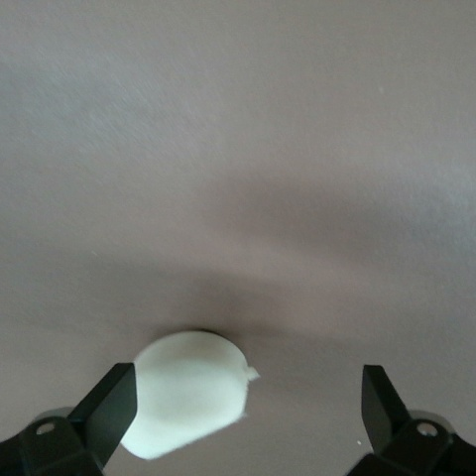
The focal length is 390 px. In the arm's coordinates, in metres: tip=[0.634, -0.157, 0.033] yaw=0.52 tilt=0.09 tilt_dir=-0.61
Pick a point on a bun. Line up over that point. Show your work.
Bun: at (190, 392)
Spot straight below the gripper: (249, 362)
Gap right in the picture ≈ -0.026 m
Gap up in the picture ≈ -0.003 m
Picture right, in the arm's axes = (cos(yaw), sin(yaw)) = (cos(0.52), sin(0.52)) = (0.868, 0.497)
Picture up, in the arm's axes = (-sin(yaw), cos(yaw)) = (-0.497, 0.868)
Move = gap right × picture right + gap up × picture up = -0.026 × (0.868, 0.497) + (-0.003) × (-0.497, 0.868) = (-0.021, -0.016) m
New position = tip + move = (0.634, -0.157) + (-0.021, -0.016) = (0.613, -0.173) m
Distance to move = √((-0.021)² + (-0.016)²) = 0.026 m
Lined up before moving (within 0.02 m)? 0.026 ≥ 0.02, so no
